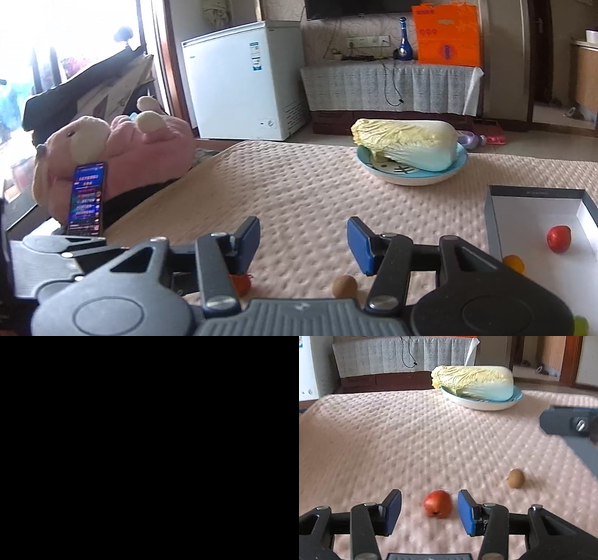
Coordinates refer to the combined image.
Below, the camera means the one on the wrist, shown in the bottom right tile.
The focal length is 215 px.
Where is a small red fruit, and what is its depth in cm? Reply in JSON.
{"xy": [438, 507], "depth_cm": 21.6}
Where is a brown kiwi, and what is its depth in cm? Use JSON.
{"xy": [516, 478], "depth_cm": 26.0}
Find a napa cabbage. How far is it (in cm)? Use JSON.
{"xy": [474, 382], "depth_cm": 47.2}
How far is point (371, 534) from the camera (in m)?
0.075
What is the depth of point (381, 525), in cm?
9.8
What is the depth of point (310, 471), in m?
0.287
